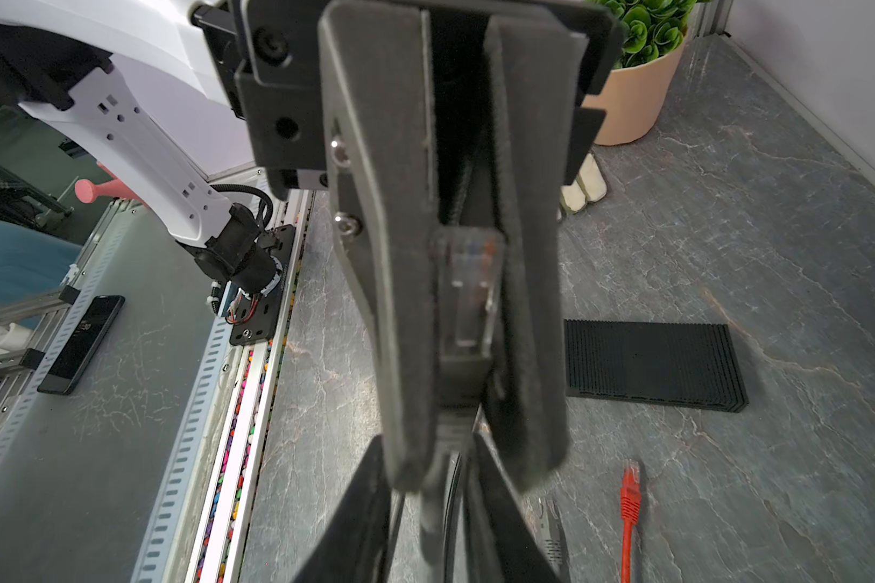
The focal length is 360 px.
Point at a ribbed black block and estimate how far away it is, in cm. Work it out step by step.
Pixel: (652, 365)
Opposite edges: (655, 403), (657, 322)
Size in the image = √((657 - 655)² + (403 - 322)²) = 81 px
Real size ≈ 7.0 cm
Distance from the camera = focal length × real size / size in the image = 360 × 7.0 / 81 = 31.1 cm
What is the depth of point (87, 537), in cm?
44.3
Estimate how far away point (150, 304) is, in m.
0.643
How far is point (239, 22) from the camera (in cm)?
8.5
